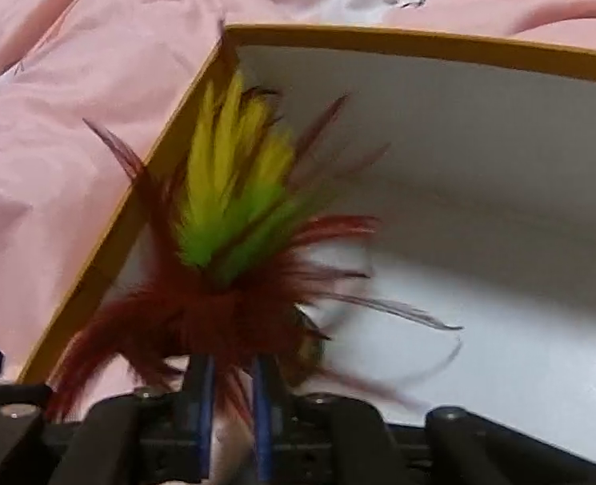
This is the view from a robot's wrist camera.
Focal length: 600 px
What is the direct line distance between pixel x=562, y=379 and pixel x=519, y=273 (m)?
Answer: Somewhere around 0.054 meters.
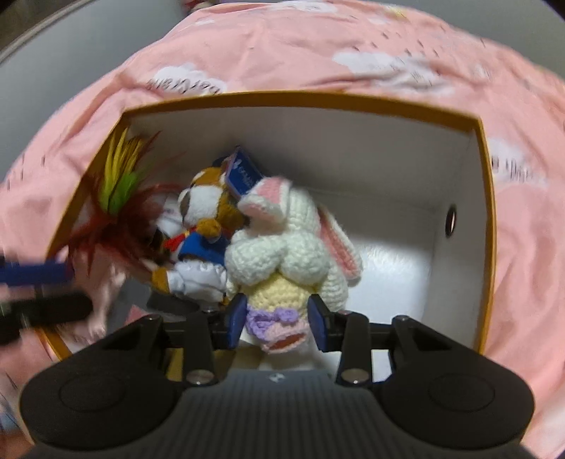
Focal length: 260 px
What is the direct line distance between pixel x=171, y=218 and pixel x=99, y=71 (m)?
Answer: Somewhere around 1.617 meters.
